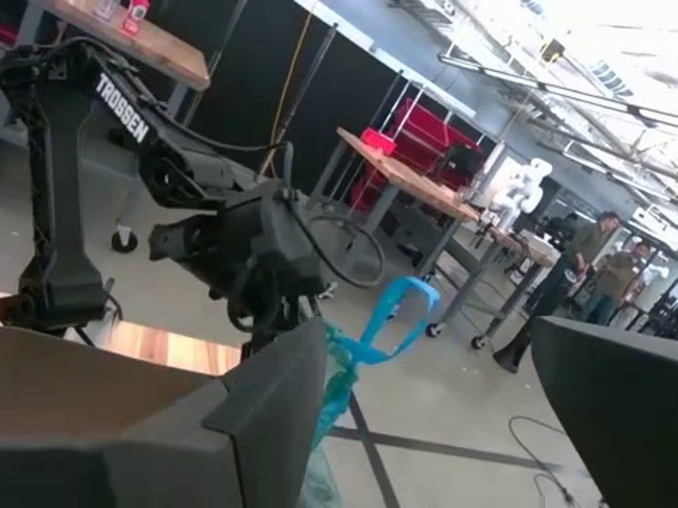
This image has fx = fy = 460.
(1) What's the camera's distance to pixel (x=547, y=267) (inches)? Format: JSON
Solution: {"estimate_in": 143.5}
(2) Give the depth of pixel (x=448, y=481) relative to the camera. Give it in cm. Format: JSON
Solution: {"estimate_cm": 208.6}
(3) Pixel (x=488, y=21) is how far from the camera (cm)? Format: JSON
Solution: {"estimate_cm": 472.0}
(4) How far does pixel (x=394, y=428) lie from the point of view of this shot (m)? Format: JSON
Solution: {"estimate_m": 2.297}
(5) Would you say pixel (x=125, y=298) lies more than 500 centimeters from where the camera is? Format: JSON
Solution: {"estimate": false}
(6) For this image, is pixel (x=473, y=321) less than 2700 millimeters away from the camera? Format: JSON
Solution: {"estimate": false}
